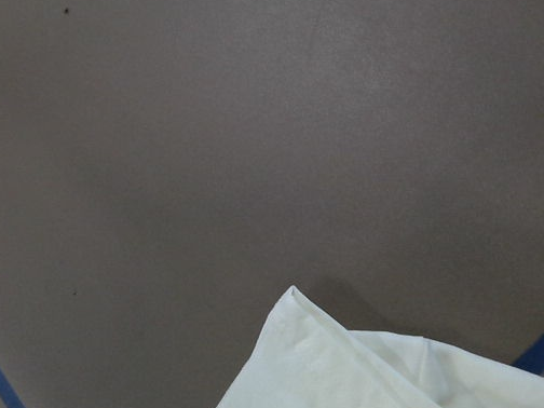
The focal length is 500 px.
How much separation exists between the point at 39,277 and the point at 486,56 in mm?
270

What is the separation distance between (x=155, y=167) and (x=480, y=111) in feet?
0.56

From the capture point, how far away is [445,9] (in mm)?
236

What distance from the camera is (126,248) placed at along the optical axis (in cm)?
28.0

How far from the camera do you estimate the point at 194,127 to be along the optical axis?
0.905 ft

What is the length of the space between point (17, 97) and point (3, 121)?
18mm

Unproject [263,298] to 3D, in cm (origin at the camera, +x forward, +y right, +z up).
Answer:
(24.5, -0.4, -4.7)

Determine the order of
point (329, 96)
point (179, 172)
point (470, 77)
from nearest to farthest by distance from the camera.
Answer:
point (470, 77) < point (329, 96) < point (179, 172)

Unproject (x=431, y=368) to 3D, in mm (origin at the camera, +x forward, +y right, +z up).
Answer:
(204, 66, -69)

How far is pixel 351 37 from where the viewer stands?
251 millimetres

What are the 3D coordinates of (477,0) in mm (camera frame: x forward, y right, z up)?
(232, 95, 94)

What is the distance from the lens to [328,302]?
23.3cm

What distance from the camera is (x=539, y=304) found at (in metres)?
0.20

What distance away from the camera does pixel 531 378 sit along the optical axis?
190 millimetres

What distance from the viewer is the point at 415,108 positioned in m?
0.23

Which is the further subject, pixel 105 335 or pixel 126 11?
pixel 126 11

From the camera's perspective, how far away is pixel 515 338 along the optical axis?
20.2 centimetres

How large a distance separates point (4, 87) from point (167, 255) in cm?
17.0

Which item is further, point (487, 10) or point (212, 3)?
point (212, 3)

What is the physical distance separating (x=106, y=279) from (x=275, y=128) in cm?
12.7

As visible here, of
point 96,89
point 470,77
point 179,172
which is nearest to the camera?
point 470,77

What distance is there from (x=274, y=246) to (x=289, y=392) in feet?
0.23

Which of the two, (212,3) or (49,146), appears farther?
(49,146)
